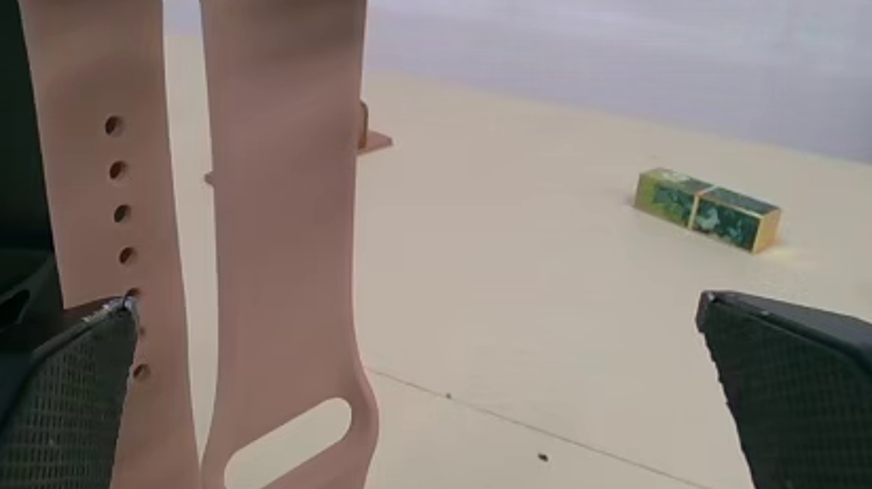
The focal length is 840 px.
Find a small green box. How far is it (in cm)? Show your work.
Location: (688, 202)
Opposite edges: (639, 184), (775, 233)
Span in the image = sqrt((775 - 639)^2 + (233 - 184)^2) = 145 px
Real span: about 7.3 cm
Depth = focal length * real span / span in the image = 840 * 7.3 / 145 = 42.3 cm
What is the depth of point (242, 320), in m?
0.113
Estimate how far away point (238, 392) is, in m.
0.116
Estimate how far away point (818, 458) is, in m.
0.078
